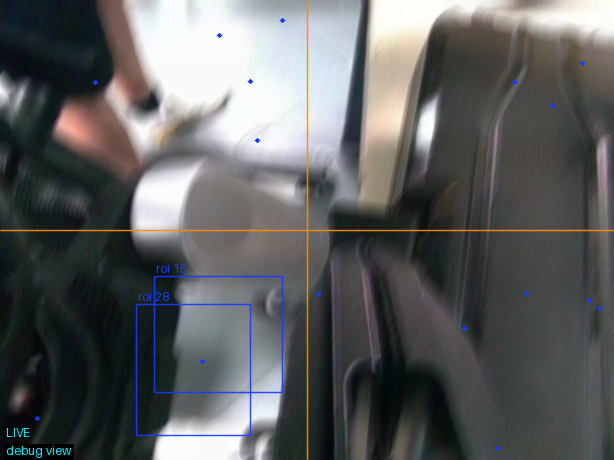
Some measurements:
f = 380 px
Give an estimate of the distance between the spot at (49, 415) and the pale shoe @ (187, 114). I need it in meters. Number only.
1.026
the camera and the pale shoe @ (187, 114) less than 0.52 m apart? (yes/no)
No.
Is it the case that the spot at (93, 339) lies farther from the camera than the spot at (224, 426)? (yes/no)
No.
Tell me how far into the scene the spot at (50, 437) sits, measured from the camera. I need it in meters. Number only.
0.159
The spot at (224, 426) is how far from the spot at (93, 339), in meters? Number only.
0.758
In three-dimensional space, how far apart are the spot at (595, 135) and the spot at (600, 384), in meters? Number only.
0.090
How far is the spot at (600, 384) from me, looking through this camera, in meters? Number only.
0.112
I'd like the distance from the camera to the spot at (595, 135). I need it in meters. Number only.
0.142
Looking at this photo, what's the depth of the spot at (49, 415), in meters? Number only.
0.159
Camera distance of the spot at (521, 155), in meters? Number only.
0.139
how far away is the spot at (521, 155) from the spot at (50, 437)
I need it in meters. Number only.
0.223
